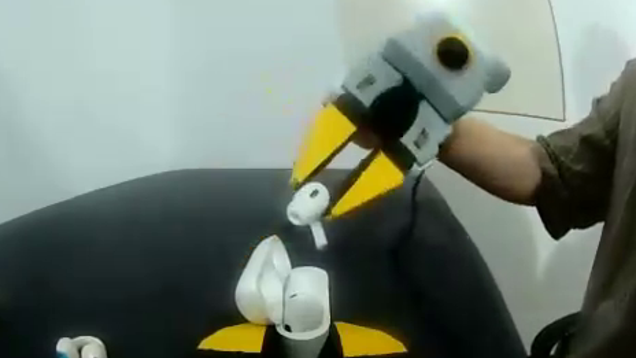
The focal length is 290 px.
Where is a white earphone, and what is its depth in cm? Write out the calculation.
Location: (309, 209)
Edges: (285, 213), (322, 215)
Span in the image = sqrt((322 - 285)^2 + (215 - 213)^2) = 37 px
Physical span ≈ 1.7 cm
Depth = focal length * physical span / span in the image = 290 * 1.7 / 37 = 13.3 cm
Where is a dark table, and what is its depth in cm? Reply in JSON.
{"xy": [60, 250], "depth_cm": 22.3}
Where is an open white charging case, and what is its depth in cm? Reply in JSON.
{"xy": [291, 305], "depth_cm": 10.2}
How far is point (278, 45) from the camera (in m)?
0.653
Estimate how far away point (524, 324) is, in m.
0.627
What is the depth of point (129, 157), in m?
0.636
